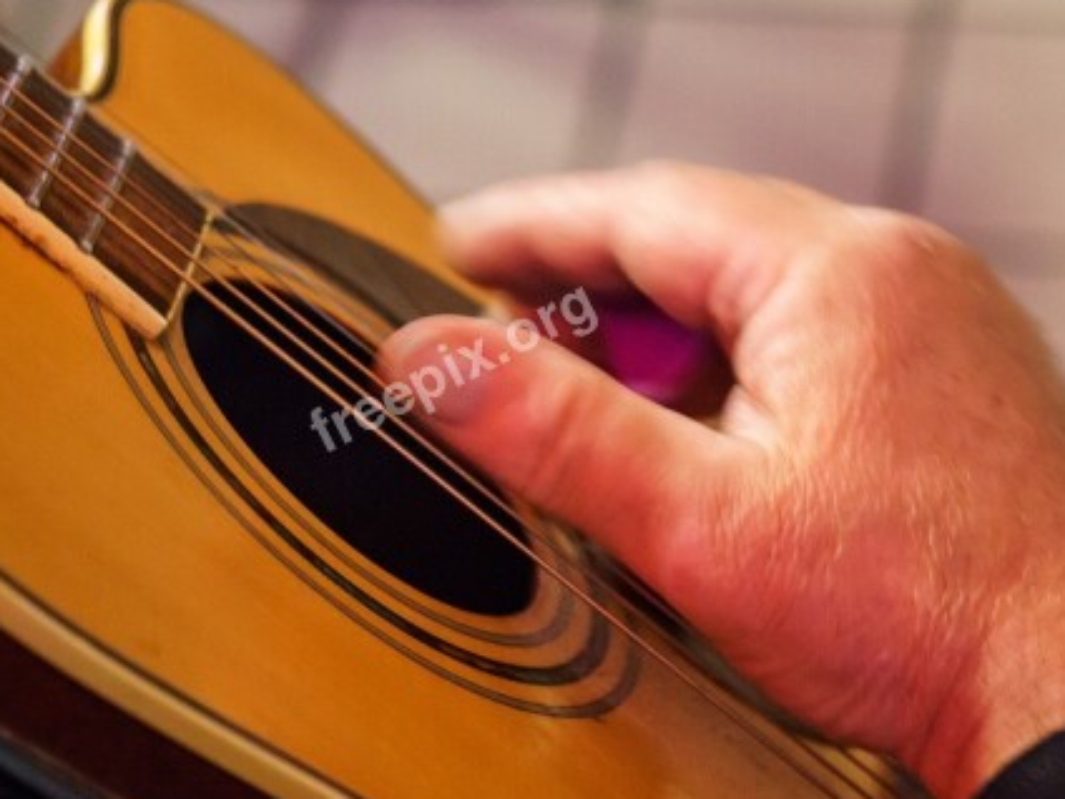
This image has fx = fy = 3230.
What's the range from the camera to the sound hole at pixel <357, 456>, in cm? 60.5
